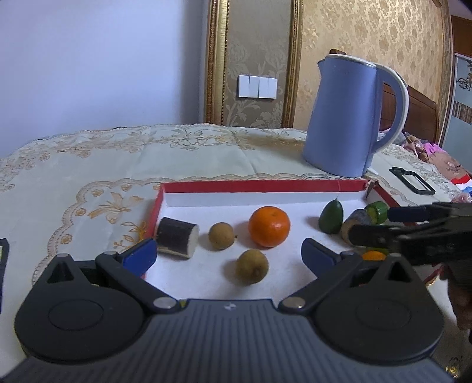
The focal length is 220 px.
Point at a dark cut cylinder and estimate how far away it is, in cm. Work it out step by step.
Location: (176, 238)
Edge pixels: (172, 255), (180, 220)
Span in the image = √((180 − 172)² + (255 − 220)²) = 36 px
Actual span ≈ 3.3 cm
Distance from the camera = focal length × actual span / span in the image = 220 × 3.3 / 36 = 20.2 cm
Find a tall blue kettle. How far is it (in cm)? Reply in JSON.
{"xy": [351, 118], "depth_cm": 33.9}
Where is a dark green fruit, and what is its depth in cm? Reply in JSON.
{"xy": [332, 216], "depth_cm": 23.6}
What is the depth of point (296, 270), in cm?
19.8
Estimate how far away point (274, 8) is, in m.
0.669
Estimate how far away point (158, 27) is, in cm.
65.5
